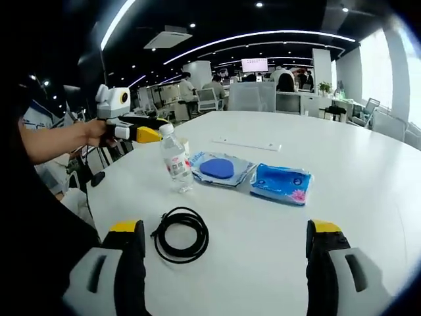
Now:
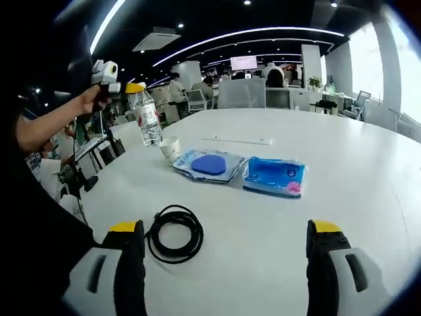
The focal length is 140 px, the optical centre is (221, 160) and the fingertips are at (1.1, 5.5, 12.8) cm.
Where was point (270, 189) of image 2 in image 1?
[276, 196]
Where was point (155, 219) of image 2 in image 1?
[162, 219]
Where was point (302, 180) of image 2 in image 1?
[308, 189]
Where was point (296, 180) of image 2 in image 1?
[301, 189]
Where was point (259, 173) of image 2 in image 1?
[266, 180]
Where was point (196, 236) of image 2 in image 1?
[201, 237]
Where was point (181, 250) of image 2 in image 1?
[187, 251]
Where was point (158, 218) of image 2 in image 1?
[165, 218]
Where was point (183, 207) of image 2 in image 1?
[190, 209]
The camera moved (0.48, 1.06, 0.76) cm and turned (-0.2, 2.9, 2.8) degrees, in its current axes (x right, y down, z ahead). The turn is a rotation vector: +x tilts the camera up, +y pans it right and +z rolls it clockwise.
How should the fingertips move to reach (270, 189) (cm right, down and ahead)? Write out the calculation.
Match in image 1: (276, 196)
Lens distortion: small
Corrected for the turn = (276, 196) rotated by (0.2, -2.9, -2.8) degrees = (270, 192)
Disparity in y = 192 - 189 = 3 px, too small to triangulate
Depth by eye: about 29.1 cm
Right of the camera: about 10.9 cm
Down from the camera: about 6.3 cm
Offset = (right, down, depth) - fingertips = (10.9, 6.3, 29.1) - (1.1, 5.5, 12.8) = (9.8, 0.8, 16.3) cm
Is that point where the fingertips would close? no
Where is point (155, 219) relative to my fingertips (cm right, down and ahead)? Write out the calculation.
Match in image 1: (162, 219)
Lens distortion: too large to triangulate
Depth by eye: about 25.7 cm
Right of the camera: about -14.2 cm
Down from the camera: about 12.6 cm
Offset = (right, down, depth) - fingertips = (-14.2, 12.6, 25.7) - (1.1, 5.5, 12.8) = (-15.3, 7.1, 12.9) cm
Is that point where the fingertips would close? no
